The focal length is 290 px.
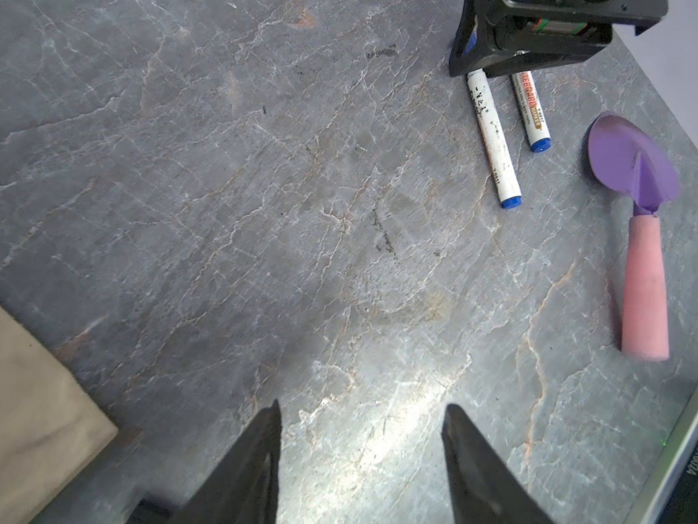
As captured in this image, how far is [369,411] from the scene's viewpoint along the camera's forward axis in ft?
0.57

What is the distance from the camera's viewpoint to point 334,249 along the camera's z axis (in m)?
0.18

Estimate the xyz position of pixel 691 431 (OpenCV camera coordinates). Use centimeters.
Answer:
(26.9, 12.4, 22.6)

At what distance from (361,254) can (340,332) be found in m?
0.05

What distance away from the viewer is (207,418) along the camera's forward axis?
15.4cm

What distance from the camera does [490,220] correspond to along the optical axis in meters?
0.22

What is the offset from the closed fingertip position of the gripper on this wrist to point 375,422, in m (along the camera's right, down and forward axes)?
(0.014, 0.038, 0.078)

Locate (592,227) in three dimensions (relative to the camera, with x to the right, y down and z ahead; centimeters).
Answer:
(20.3, -2.7, 24.0)

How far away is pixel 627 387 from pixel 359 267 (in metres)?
0.23

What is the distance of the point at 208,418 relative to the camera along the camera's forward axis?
0.505ft

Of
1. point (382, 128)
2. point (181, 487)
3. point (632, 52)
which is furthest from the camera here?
point (632, 52)

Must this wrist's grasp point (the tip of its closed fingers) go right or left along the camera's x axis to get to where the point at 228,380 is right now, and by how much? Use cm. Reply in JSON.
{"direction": "left", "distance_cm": 6.5}

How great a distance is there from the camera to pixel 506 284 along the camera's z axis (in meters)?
0.21

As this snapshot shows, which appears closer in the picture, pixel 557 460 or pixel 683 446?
pixel 557 460

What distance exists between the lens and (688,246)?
0.27m

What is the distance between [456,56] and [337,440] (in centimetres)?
26.0

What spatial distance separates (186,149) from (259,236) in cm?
6.4

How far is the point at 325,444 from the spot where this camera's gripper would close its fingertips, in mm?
84

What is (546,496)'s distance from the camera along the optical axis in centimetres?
18.9

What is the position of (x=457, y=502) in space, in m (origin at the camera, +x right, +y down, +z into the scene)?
(0.030, 0.062, 0.081)

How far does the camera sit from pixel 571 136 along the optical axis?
0.25m

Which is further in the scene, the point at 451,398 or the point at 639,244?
the point at 639,244

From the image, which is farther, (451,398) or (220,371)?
(451,398)

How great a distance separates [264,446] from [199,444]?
0.09 metres

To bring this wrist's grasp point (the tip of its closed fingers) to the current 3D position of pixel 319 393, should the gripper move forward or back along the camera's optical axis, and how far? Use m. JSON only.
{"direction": "forward", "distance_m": 0.073}

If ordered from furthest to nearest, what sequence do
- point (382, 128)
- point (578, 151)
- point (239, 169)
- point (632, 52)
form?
point (632, 52) > point (578, 151) > point (382, 128) > point (239, 169)

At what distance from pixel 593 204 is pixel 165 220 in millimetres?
322
